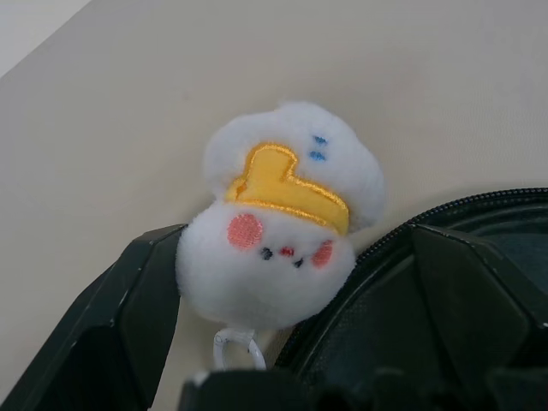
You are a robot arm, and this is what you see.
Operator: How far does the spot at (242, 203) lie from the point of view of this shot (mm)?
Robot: 85mm
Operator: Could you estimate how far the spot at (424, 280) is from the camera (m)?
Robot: 0.089m
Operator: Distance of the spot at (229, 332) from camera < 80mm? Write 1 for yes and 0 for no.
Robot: 0
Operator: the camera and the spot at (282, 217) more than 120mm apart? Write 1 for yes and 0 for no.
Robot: 0
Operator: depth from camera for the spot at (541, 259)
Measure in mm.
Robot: 94mm
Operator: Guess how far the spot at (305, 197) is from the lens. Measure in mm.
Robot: 85mm
